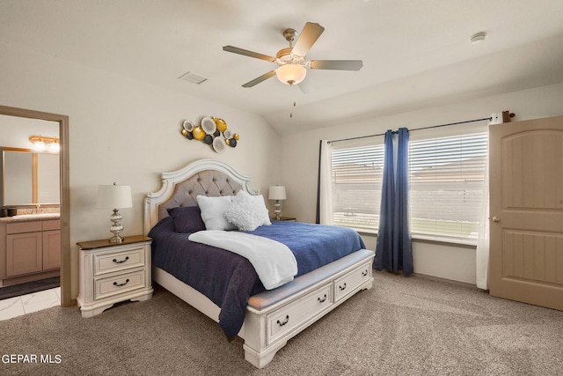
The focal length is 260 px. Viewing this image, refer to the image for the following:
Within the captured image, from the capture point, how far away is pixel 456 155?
3.42 metres

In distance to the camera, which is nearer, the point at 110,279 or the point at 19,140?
the point at 110,279

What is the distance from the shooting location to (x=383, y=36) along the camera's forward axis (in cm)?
232

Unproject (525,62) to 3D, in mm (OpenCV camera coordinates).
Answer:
(2461, -1268, 2629)

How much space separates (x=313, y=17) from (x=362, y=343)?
2.61 metres

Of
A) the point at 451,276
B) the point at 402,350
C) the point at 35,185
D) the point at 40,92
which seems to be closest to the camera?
the point at 402,350

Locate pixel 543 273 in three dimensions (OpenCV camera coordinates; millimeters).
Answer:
(2688, 876, 2678)

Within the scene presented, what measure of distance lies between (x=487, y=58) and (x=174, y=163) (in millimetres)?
3859

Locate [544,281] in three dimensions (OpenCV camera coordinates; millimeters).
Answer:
(2693, 956, 2674)

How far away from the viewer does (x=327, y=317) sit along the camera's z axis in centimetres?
246

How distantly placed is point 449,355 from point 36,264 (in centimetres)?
496

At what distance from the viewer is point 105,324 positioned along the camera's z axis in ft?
7.80

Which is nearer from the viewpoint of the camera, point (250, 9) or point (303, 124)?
point (250, 9)

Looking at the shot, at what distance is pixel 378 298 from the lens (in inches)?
115

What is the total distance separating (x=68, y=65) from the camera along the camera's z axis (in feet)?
9.00

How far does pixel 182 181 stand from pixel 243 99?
5.02 feet

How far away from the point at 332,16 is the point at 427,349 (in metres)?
2.68

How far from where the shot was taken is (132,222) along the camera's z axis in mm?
3201

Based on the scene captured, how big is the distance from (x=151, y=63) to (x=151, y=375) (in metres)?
2.86

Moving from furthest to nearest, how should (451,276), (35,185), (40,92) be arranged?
1. (35,185)
2. (451,276)
3. (40,92)

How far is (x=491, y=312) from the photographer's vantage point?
258 centimetres

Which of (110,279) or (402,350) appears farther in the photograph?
(110,279)

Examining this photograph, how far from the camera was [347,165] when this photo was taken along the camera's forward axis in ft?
14.6
